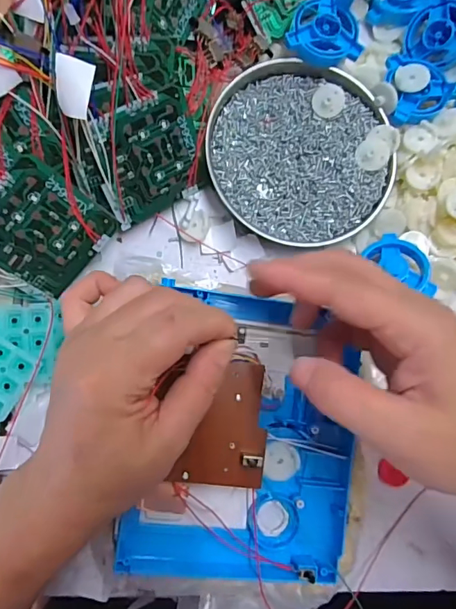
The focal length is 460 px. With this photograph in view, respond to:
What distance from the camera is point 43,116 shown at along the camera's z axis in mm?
250

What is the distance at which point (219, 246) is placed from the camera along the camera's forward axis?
0.326 metres

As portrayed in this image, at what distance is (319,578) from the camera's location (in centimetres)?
27.8

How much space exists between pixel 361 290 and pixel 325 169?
0.530 ft

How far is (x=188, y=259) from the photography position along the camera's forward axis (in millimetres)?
328

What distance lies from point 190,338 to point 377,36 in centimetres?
31.0

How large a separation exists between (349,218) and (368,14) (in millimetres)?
176

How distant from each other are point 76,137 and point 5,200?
56 millimetres

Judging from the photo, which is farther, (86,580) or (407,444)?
(86,580)

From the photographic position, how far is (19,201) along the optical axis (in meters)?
0.264

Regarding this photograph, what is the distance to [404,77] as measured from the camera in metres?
0.325

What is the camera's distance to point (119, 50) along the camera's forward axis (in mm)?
252

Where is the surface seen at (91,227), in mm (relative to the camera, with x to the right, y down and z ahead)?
(-88, -49, 288)

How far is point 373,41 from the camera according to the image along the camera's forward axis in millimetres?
362

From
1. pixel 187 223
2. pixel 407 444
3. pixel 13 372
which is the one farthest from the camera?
pixel 187 223

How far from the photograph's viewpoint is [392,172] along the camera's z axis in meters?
0.331

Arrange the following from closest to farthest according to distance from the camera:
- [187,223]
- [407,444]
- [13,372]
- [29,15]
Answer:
[407,444]
[29,15]
[13,372]
[187,223]

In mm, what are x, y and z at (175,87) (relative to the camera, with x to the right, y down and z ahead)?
(-33, -137, 282)

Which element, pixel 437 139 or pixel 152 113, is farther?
pixel 437 139

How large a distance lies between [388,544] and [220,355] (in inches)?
8.15

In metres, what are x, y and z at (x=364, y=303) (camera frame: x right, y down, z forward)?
(0.059, 0.000, 0.200)

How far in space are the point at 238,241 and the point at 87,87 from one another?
0.144m

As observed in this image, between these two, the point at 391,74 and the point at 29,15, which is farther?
the point at 391,74
